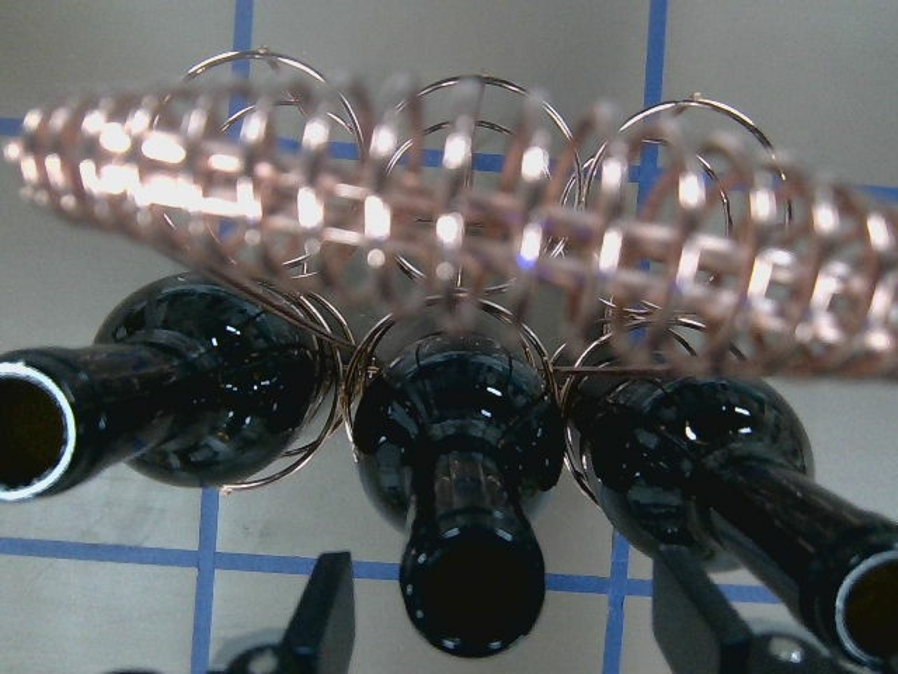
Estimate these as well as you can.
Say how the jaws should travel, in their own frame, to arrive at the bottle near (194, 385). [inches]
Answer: 3.1 in to the left; 1.8 in up; 0.5 in forward
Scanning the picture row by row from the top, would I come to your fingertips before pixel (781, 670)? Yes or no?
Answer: Yes
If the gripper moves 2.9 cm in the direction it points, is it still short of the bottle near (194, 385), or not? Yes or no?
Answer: No
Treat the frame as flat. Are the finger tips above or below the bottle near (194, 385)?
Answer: Below
